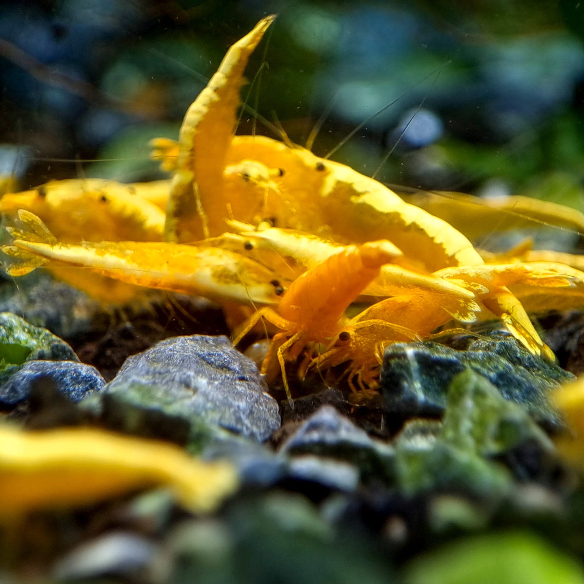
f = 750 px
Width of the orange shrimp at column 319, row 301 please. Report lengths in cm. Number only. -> 0.4
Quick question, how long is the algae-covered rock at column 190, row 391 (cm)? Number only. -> 1.1
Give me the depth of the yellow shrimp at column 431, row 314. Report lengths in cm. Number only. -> 5.5
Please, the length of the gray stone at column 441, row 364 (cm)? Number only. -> 1.2
